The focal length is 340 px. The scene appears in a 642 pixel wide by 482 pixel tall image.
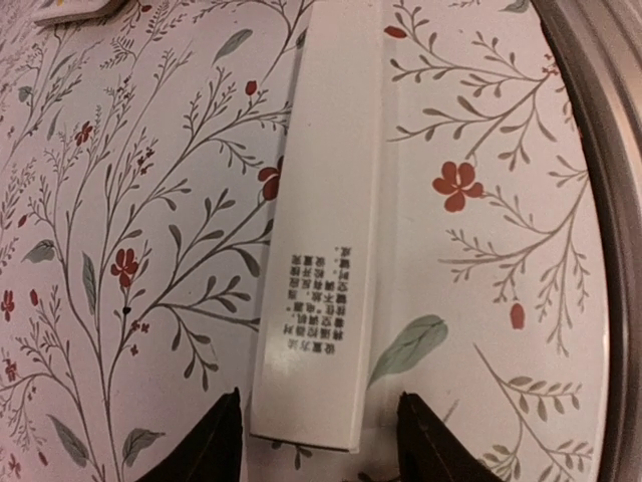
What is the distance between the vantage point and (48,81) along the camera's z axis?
17.7 centimetres

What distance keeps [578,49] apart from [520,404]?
0.165m

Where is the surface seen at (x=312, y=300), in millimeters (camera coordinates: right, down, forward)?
(-2, 16, 83)

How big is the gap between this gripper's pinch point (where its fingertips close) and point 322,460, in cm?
2.0

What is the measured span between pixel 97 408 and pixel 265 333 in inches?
3.74

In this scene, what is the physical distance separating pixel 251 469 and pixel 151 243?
0.092m

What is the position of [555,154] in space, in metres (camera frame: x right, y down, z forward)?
(0.092, -0.032, 0.109)

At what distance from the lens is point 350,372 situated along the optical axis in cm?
7.7

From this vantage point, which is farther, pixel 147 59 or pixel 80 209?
pixel 147 59

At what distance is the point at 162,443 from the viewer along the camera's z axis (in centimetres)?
10.3

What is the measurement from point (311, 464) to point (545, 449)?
7.9cm

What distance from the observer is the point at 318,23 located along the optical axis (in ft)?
0.358

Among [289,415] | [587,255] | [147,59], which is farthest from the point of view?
[147,59]

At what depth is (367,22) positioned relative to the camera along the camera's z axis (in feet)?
0.349

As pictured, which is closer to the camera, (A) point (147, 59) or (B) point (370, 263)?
(B) point (370, 263)

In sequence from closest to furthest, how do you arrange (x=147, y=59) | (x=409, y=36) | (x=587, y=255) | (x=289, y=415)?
1. (x=289, y=415)
2. (x=587, y=255)
3. (x=409, y=36)
4. (x=147, y=59)

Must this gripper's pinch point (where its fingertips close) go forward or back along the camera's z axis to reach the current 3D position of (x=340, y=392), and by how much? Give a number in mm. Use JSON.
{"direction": "back", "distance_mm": 17}

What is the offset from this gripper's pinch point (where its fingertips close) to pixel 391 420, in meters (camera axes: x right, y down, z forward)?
(0.022, 0.005, 0.001)

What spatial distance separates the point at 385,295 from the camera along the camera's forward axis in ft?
0.348

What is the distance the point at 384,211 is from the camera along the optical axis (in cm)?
11.4

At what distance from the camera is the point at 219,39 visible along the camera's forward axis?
0.494 feet

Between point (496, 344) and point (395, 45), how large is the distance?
0.126m

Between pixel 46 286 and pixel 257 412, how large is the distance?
0.423 feet

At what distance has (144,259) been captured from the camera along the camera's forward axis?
12.3cm

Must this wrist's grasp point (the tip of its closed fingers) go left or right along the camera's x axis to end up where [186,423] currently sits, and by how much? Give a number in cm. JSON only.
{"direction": "left", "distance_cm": 4.8}

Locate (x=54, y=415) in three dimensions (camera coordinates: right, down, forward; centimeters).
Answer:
(-12.3, 8.3, 11.1)

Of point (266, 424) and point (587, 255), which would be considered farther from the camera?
point (587, 255)
